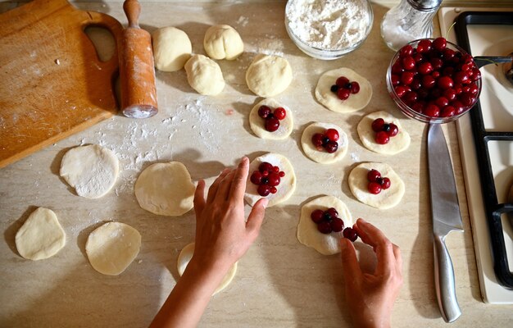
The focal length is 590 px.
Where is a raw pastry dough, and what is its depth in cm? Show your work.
Position in the image: (165, 189)
Opposite edges: (135, 184), (193, 194)
Size in pixels = √((193 - 135)² + (194 - 184)²) = 59 px
Physical size ≈ 9.1 cm
Distance from the camera = focal length × physical size / size in pixels = 590 × 9.1 / 59 = 91.0 cm
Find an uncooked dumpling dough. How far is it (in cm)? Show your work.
Position in the image: (311, 227)
Opposite edges: (315, 249), (331, 196)
Size in pixels = √((331 - 315)² + (249 - 196)²) = 55 px
Physical size ≈ 8.5 cm
Distance from the camera = focal length × physical size / size in pixels = 590 × 8.5 / 55 = 91.2 cm
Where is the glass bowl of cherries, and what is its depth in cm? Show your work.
Position in the image: (433, 80)
Opposite edges: (388, 70), (480, 91)
Size in pixels = √((480 - 388)² + (91 - 70)²) = 94 px
Physical size ≈ 14.9 cm
Distance from the camera = focal length × physical size / size in pixels = 590 × 14.9 / 94 = 93.5 cm
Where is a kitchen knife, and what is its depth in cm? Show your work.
Position in the image: (442, 219)
Opposite edges: (436, 124), (449, 321)
Size in pixels = √((449 - 436)² + (321 - 124)²) = 197 px
Physical size ≈ 30.5 cm
Distance from the camera = focal length × physical size / size in pixels = 590 × 30.5 / 197 = 91.3 cm
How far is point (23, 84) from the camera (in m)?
0.926
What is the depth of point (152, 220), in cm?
90.2
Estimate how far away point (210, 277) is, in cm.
81.0
